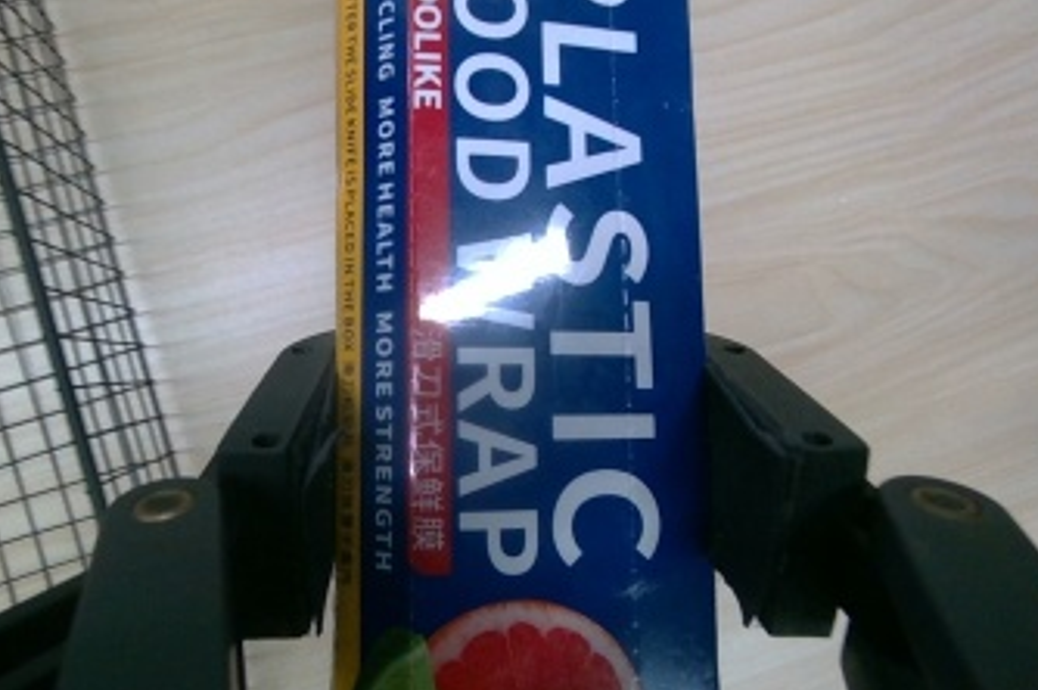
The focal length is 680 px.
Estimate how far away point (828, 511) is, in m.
0.071
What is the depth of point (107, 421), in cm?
23.9
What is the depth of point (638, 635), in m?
0.080
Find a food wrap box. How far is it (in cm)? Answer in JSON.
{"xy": [526, 573], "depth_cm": 7.9}
